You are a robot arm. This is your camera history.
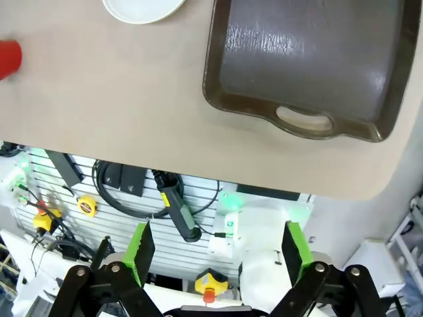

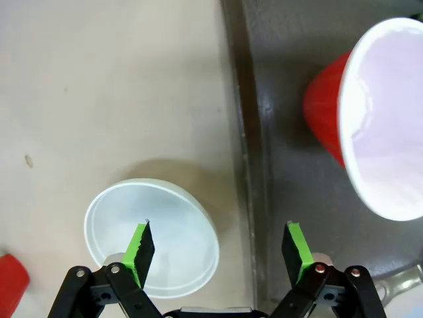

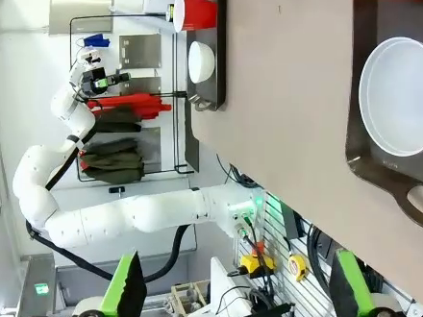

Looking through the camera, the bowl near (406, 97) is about 33.6 cm away.
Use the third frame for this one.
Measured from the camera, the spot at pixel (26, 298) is 405.3 cm away.
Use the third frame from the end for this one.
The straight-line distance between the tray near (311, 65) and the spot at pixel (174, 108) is 19.9 cm.
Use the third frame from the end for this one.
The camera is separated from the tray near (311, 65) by 28.1 cm.
